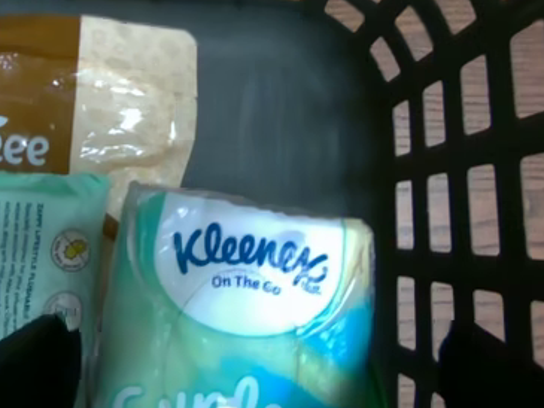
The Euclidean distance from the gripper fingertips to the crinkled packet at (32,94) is 12.0 centimetres.
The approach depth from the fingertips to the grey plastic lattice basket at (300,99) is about 13.2 centimetres.
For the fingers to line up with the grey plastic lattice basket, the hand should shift 2.4 centimetres to the right.
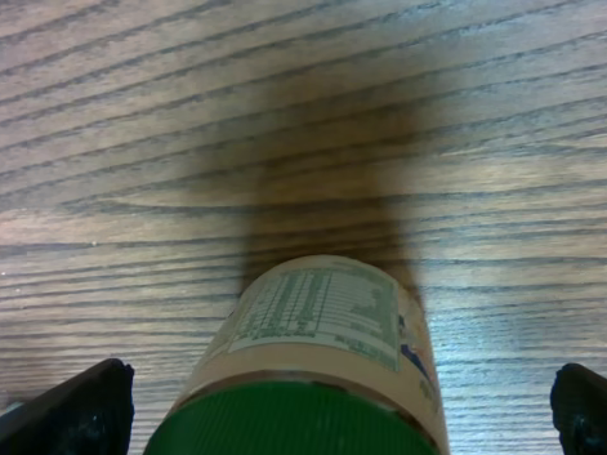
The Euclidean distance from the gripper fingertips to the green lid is 2.7 centimetres.
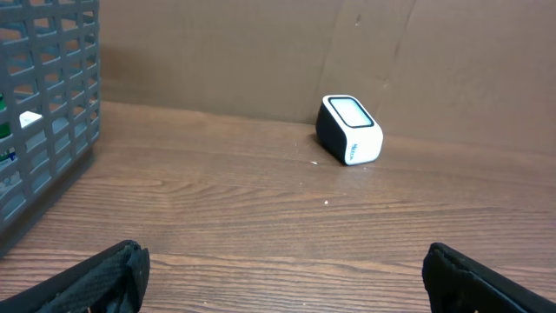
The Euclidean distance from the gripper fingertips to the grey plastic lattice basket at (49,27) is 28.5 centimetres.
